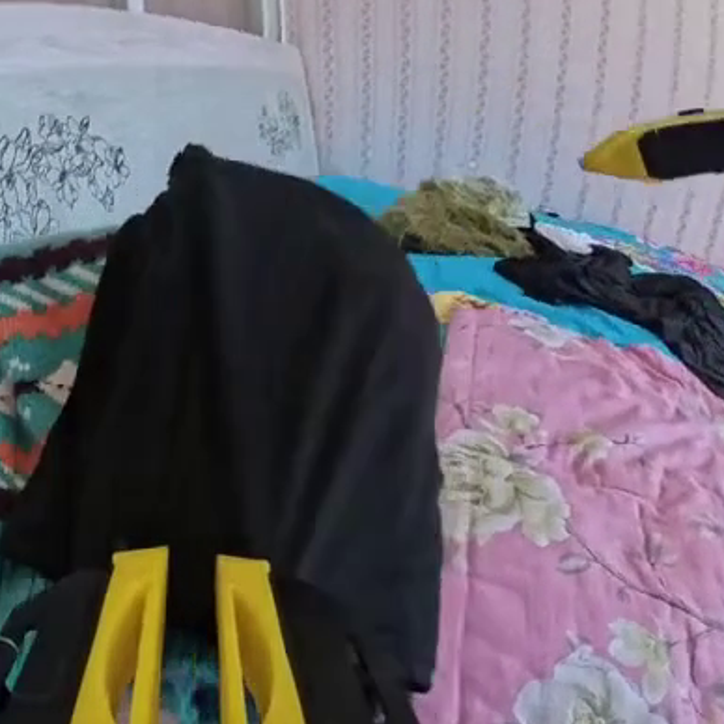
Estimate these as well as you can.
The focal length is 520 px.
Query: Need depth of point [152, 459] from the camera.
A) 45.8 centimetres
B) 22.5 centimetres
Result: B) 22.5 centimetres
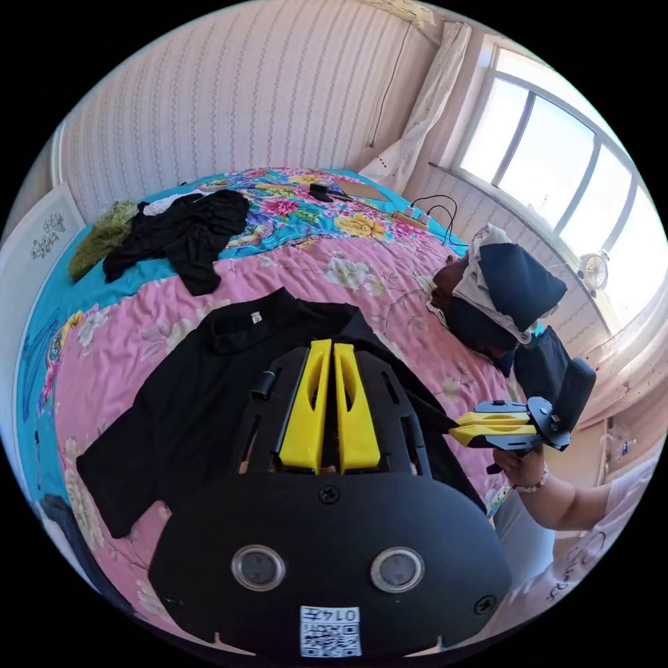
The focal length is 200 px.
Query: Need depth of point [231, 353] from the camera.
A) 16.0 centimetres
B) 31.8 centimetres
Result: B) 31.8 centimetres
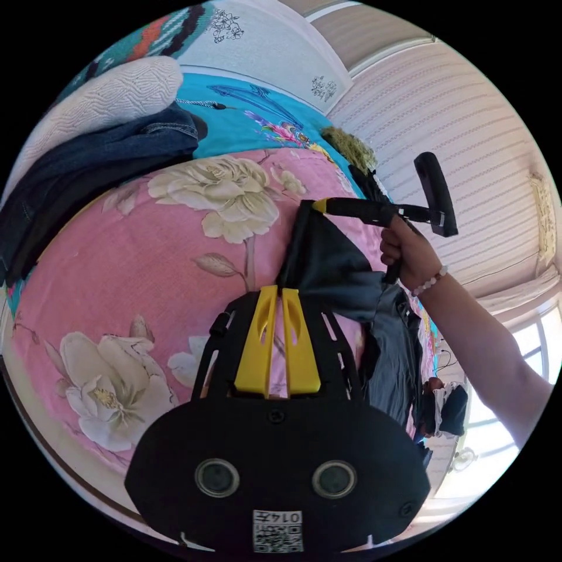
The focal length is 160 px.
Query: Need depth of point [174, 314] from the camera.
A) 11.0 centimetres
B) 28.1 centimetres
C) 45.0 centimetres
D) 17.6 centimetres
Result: A) 11.0 centimetres
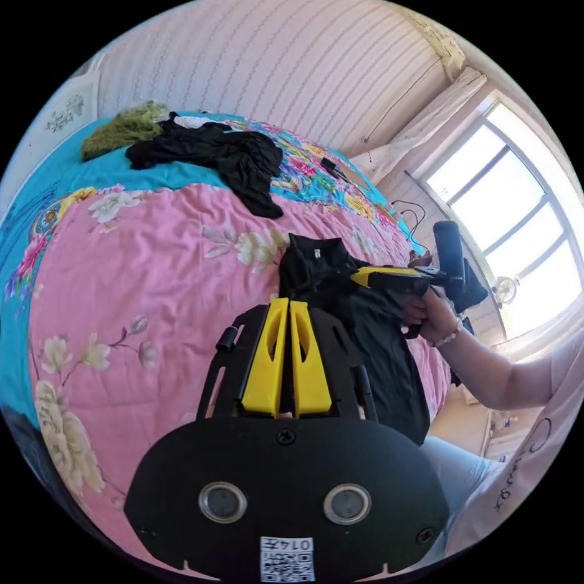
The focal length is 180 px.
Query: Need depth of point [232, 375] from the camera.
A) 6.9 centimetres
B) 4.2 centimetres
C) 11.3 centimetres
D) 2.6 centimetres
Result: A) 6.9 centimetres
